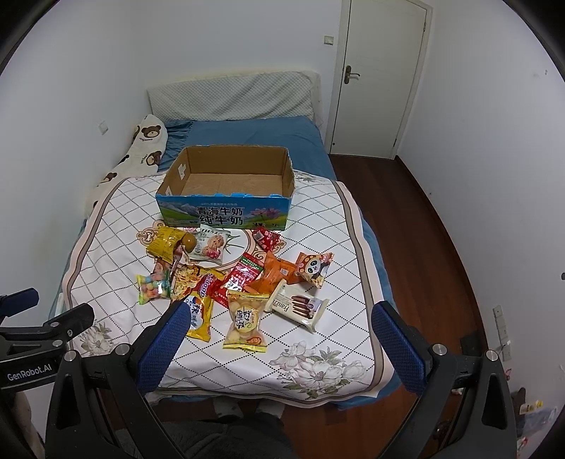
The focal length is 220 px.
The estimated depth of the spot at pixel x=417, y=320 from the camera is 112.9 cm.
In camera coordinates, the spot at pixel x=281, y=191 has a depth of 66.2 cm.
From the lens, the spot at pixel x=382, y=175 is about 198.0 cm away.
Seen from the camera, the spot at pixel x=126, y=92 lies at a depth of 109.7 cm.
